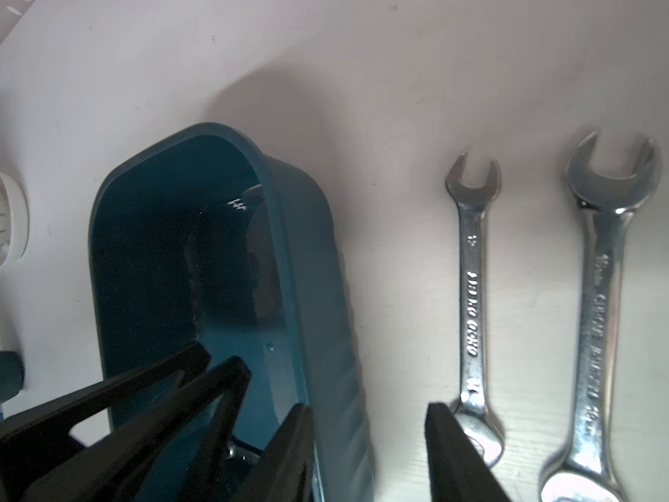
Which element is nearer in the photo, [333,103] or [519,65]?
[519,65]

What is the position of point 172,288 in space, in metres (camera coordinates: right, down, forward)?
(-0.122, 0.026, 0.248)

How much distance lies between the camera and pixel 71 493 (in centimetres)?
9.8

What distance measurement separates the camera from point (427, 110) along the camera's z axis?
160mm

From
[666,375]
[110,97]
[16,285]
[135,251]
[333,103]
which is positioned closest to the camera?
[666,375]

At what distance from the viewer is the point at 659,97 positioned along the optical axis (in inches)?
4.39

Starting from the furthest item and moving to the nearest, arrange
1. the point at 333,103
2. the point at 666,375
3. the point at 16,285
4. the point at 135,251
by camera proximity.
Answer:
the point at 16,285 > the point at 135,251 > the point at 333,103 > the point at 666,375

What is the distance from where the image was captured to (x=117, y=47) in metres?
0.314

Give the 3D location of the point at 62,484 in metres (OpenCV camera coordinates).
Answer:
(-0.079, 0.064, 0.100)

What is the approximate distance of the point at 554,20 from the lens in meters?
0.129

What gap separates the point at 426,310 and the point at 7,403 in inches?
24.97

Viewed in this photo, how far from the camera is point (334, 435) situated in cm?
14.7

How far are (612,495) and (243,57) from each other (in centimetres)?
31.6

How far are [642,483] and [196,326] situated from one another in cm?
27.9

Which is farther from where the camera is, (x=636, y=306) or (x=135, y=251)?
(x=135, y=251)

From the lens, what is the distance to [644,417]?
4.71 inches

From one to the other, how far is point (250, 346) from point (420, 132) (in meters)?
0.178

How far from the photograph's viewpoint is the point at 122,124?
0.315 m

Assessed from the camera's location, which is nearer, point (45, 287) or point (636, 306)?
point (636, 306)

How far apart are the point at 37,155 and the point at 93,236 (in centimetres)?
30.3

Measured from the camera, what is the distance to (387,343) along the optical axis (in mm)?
179

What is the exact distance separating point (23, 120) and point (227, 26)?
365 mm

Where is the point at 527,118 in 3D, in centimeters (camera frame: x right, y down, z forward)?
(9.2, -5.9, 13.6)
